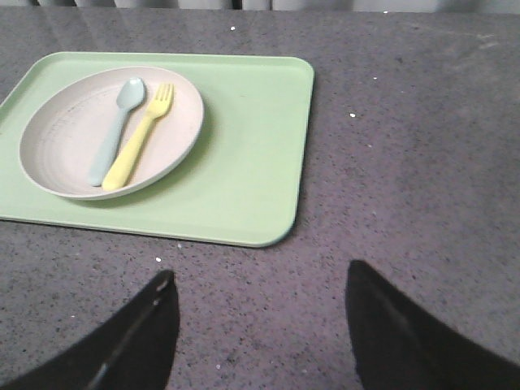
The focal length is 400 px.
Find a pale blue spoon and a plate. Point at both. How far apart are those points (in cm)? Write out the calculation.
Pale blue spoon: at (132, 93), depth ≈ 48.6 cm
Plate: at (63, 136), depth ≈ 46.1 cm
Gap across the image ≈ 8.9 cm
Depth gap = 48.6 - 46.1 = 2.5 cm
Distance = sqrt(gap across the image^2 + depth gap^2) = sqrt(8.9^2 + 2.5^2) = 9.2 cm
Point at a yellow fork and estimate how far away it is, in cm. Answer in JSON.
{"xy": [118, 175], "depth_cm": 40.8}
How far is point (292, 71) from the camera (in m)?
0.49
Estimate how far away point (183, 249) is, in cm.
35.8
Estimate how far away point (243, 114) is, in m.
0.46
